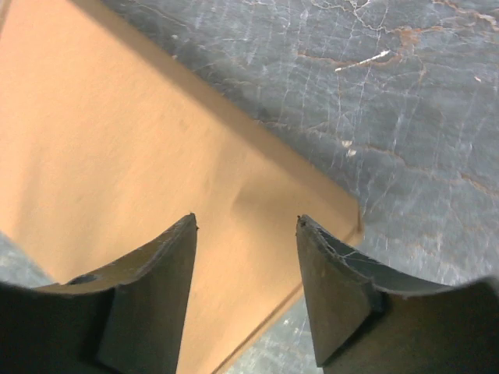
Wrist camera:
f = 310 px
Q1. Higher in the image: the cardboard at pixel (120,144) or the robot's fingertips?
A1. The cardboard at pixel (120,144) is higher in the image.

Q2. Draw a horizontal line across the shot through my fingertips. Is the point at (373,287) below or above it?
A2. The point at (373,287) appears below the fingertips in the shot.

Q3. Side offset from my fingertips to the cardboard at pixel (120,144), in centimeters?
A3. It comes to 7.9 cm left.

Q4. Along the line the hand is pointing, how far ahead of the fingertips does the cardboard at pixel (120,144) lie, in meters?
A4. About 0.060 m.

